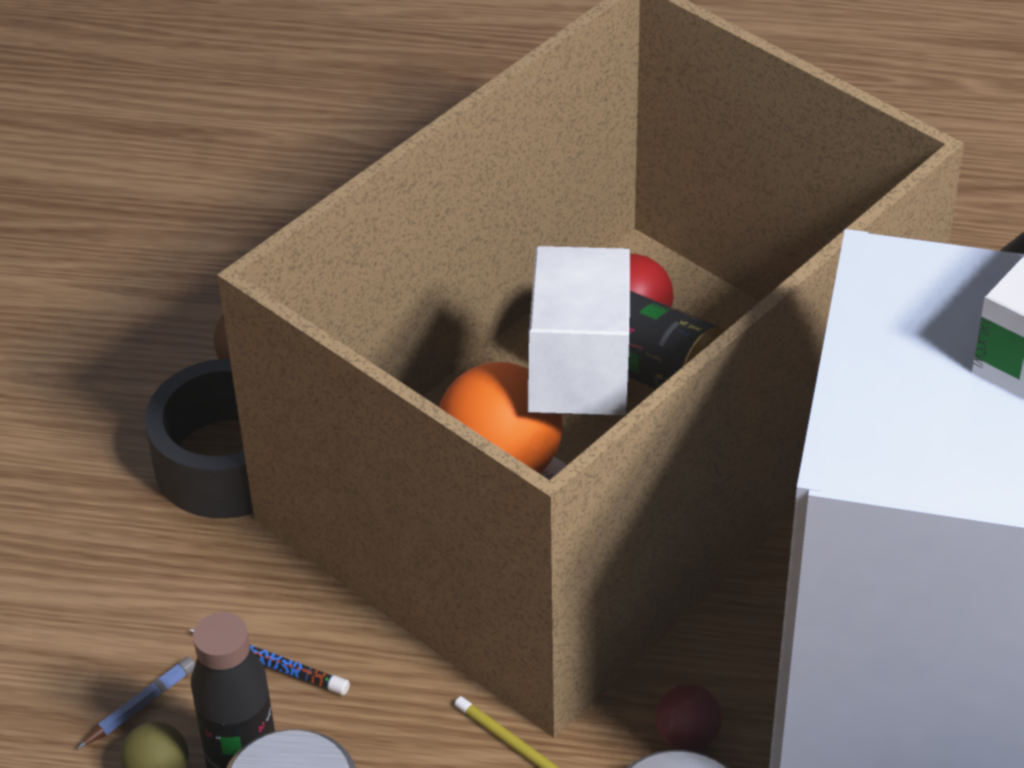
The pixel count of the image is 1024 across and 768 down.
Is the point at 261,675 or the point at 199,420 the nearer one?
the point at 261,675

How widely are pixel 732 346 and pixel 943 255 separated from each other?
0.465 feet

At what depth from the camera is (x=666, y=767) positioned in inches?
54.09

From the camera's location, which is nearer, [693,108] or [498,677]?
[498,677]

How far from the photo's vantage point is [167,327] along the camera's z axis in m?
1.680

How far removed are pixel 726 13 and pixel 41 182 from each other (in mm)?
556

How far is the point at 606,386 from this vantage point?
4.542ft

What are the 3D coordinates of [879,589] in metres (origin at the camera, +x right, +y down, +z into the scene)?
(0.183, 0.102, 1.194)

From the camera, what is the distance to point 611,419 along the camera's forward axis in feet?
5.269

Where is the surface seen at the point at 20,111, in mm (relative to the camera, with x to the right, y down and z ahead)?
(-379, -210, 1847)

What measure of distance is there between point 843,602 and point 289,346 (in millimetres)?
369

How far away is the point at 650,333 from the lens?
1.537 metres

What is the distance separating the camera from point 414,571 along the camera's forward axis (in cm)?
143.6

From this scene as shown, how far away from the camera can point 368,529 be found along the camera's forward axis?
1.447 m

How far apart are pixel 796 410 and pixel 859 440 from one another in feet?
0.948

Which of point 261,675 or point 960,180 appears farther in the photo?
point 960,180

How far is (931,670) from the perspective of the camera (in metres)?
1.231
